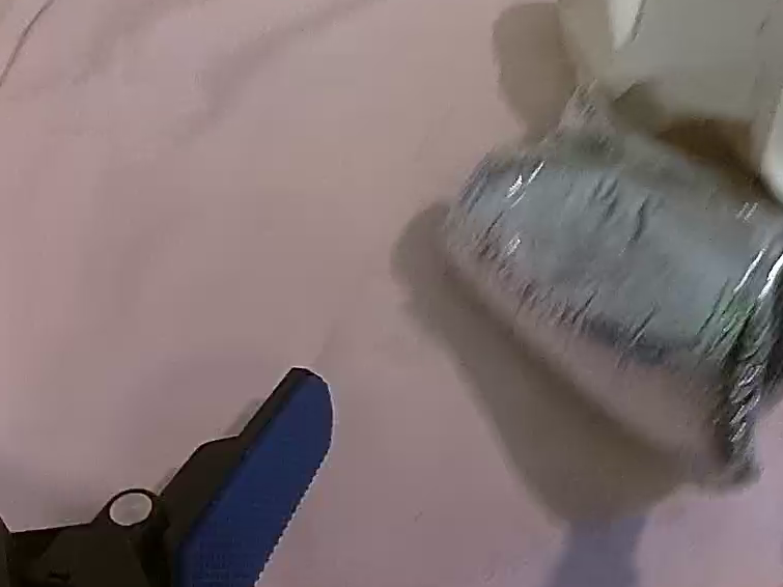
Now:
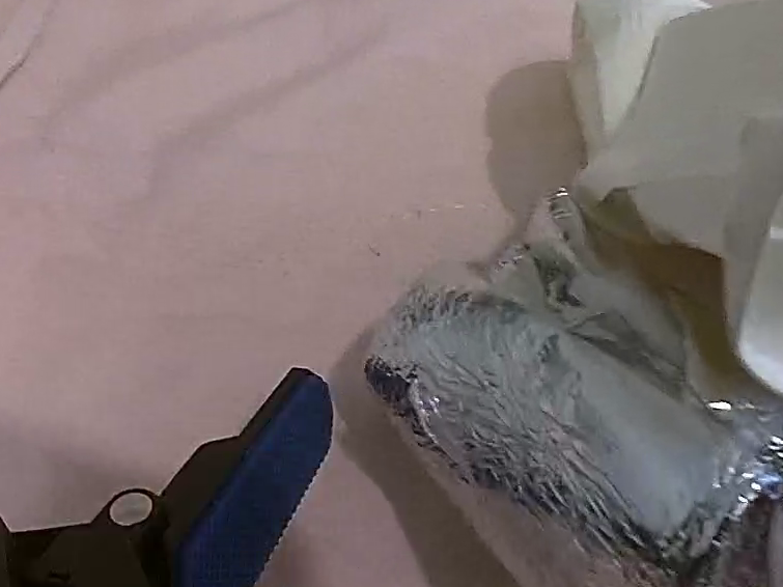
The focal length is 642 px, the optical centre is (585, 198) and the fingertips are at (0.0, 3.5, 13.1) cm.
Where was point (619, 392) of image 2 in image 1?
[668, 215]
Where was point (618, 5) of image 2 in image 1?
out of view
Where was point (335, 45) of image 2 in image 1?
out of view
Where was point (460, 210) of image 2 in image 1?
[487, 118]
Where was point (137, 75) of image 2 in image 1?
[179, 6]
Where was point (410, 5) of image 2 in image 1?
out of view
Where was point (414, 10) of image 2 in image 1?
out of view
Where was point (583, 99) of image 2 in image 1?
[575, 30]
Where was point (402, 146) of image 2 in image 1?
[431, 67]
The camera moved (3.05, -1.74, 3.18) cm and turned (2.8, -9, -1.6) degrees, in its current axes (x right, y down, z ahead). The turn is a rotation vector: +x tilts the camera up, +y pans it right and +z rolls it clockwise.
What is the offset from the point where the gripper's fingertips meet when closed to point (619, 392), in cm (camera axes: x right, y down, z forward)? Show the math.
Same point in image 1: (668, 215)
Lens distortion: small
With the camera's turn undone = (668, 215) rotated by (-2.8, 9, 1.6) degrees = (773, 251)
Shift in x = 773 - 619 = 154 px
Pixels from centre = 773 - 585 = 188 px
Depth = (focal length * move right - pixels from centre * move ahead) / shift = (642 * 3.05 - 188 * 3.18) / 154 = (1958.1 - 597.84) / 154 = 1360.26 / 154 = 8.8 cm
Right of the camera = (x - centre x) * depth / focal length = (619 - 585) * 8.8 / 642 = 0.5 cm
Down from the camera = (y - centre y) * depth / focal length = (392 - 198) * 8.8 / 642 = 2.7 cm
From the fingertips = (right, down, depth) - fingertips = (0.5, 2.7, 8.8) - (0.0, 3.5, 13.1) = (0.5, -0.8, -4.3) cm
Is that point where the fingertips would close? no
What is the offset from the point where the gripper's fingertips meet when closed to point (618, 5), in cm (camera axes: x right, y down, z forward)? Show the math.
Same point in image 1: out of view, so can't triangulate
Estimated depth: about 13.7 cm
Right of the camera: about 0.7 cm
Down from the camera: about -4.3 cm
From the fingertips = (right, down, depth) - fingertips = (0.7, -4.3, 13.7) - (0.0, 3.5, 13.1) = (0.7, -7.8, 0.6) cm
Is that point where the fingertips would close? no
